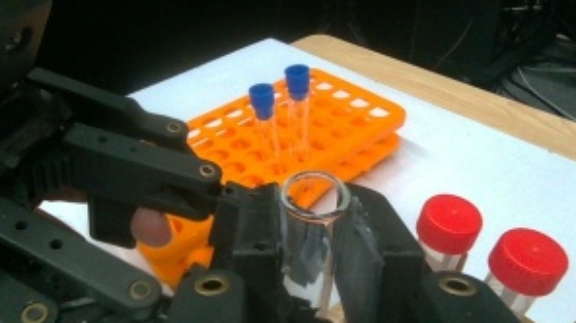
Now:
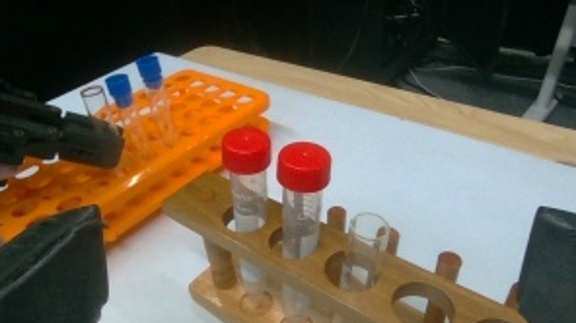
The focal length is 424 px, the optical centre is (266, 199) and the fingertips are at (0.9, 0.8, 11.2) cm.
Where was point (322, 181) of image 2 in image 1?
[552, 286]
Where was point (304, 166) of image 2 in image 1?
[537, 268]
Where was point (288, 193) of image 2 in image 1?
[514, 294]
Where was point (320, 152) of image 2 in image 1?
[554, 250]
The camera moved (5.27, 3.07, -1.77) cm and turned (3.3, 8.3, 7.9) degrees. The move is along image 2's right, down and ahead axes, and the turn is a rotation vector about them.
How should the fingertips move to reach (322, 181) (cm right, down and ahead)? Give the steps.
In image 1: (552, 286)
Lens distortion: small
Without the rotation = (552, 286) rotated by (-3.3, -8.3, -7.9) degrees = (482, 270)
Shift in x = 482 - 322 = 160 px
Pixels from centre = 482 - 266 = 216 px
Depth = (focal length × move right - pixels from centre × move ahead) / shift = (424 × 5.27 - 216 × (-1.77)) / 160 = (2234.48 - (-382.32)) / 160 = 2616.8 / 160 = 16.4 cm
Right of the camera = (x - centre x) × depth / focal length = (322 - 266) × 16.4 / 424 = 2.2 cm
Down from the camera = (y - centre y) × depth / focal length = (181 - 199) × 16.4 / 424 = -0.7 cm
Offset = (right, down, depth) - fingertips = (2.2, -0.7, 16.4) - (0.9, 0.8, 11.2) = (1.3, -1.5, 5.2) cm
Would the fingertips close on that exact spot? no
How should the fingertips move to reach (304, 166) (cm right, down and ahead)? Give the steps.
In image 1: (537, 268)
Lens distortion: small
Without the rotation = (537, 268) rotated by (-3.3, -8.3, -7.9) degrees = (467, 256)
Shift in x = 467 - 304 = 163 px
Pixels from centre = 467 - 266 = 201 px
Depth = (focal length × move right - pixels from centre × move ahead) / shift = (424 × 5.27 - 201 × (-1.77)) / 163 = (2234.48 - (-355.77)) / 163 = 2590.25 / 163 = 15.9 cm
Right of the camera = (x - centre x) × depth / focal length = (304 - 266) × 15.9 / 424 = 1.4 cm
Down from the camera = (y - centre y) × depth / focal length = (166 - 199) × 15.9 / 424 = -1.2 cm
Offset = (right, down, depth) - fingertips = (1.4, -1.2, 15.9) - (0.9, 0.8, 11.2) = (0.5, -2.0, 4.7) cm
Would the fingertips close on that exact spot? no
